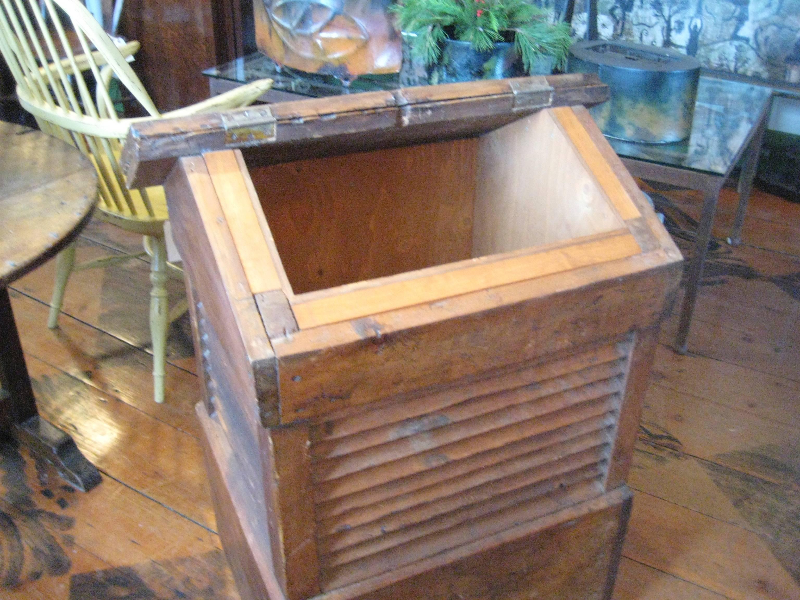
Q: Can you tell me which is farther away, the hinged wooden lid at (350,122) or the galvanized metal planter at (466,65)?
A: It would be the galvanized metal planter.
Q: the metal bucket at (641,89) how wide
A: Close to 27 cm.
Q: Estimate how far from the lens the metal bucket at (641,89) is.
A: Maybe 224 cm.
Q: How far is the metal bucket at (641,89) away from the galvanized metal planter at (466,65)?
A: approx 39 cm
Q: How long would the glass top side table at (663,165) be if I held it up to a ruler?
A: Approximately 113 cm.
Q: How long is the hinged wooden lid at (350,122) at its longest point?
A: close to 64 cm
